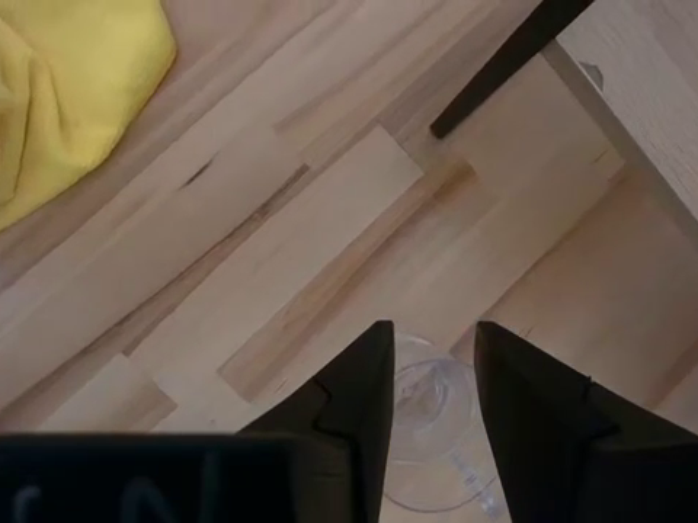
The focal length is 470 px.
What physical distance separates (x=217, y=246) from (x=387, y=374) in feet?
0.732

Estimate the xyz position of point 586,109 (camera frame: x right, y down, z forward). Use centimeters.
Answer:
(8.3, -5.3, 15.8)

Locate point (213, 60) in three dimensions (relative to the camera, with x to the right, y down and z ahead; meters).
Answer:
(-0.080, -0.119, 0.288)

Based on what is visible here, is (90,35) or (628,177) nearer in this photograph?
(90,35)

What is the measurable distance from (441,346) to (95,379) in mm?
208

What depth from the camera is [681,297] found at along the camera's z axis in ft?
1.011

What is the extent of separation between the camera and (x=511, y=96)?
29.8 cm

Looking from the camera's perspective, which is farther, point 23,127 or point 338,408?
point 23,127

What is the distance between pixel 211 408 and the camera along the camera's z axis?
292 millimetres

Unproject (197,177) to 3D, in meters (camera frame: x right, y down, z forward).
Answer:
(-0.089, -0.049, 0.288)

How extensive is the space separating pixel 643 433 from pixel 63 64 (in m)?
0.322

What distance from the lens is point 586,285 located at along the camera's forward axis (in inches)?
11.97

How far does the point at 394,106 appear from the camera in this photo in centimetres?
29.4

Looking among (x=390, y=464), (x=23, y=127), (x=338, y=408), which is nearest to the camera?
(x=338, y=408)

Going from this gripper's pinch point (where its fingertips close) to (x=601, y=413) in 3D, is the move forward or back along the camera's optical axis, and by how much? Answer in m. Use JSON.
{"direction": "back", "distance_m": 0.047}

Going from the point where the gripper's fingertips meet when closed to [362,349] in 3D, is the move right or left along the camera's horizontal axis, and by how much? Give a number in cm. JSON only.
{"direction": "left", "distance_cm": 1.8}

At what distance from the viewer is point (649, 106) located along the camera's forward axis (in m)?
0.149

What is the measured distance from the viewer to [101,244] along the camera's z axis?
0.939 ft

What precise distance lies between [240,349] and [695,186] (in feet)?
0.806

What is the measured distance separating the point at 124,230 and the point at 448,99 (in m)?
0.212

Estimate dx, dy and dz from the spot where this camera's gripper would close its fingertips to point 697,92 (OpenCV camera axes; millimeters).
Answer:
(99, -79, 42)

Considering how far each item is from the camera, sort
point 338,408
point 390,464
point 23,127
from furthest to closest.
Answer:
point 390,464
point 23,127
point 338,408

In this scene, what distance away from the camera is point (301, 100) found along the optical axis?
0.954 ft

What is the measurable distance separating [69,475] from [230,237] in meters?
0.260

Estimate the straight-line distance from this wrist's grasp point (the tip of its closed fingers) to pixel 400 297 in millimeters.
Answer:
190

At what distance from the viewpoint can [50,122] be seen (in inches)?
10.75
